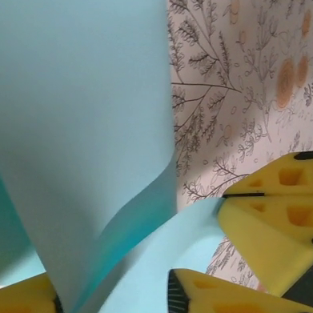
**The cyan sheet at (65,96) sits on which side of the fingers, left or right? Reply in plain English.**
In this image, the cyan sheet at (65,96) sits on the gripper's left.

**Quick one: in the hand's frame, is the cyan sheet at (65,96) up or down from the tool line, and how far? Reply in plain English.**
Viewed through the wrist-mounted camera, the cyan sheet at (65,96) is displaced vertically from the gripper's boresight by 50mm up.

